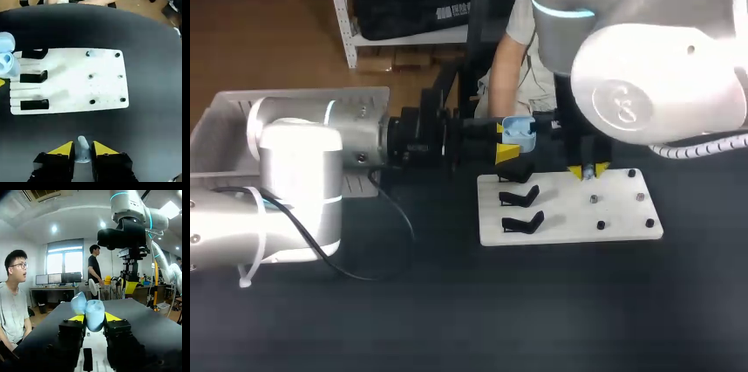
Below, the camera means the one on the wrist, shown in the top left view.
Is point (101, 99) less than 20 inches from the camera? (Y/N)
Y
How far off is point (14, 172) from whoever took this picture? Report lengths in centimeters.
approx. 22.1 centimeters
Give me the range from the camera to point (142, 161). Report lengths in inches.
approx. 11.9 inches
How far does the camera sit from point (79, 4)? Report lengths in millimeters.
approx. 333 millimeters
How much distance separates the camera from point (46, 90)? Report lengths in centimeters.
approx. 26.7 centimeters
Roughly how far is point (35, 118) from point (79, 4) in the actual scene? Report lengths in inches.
approx. 14.8 inches
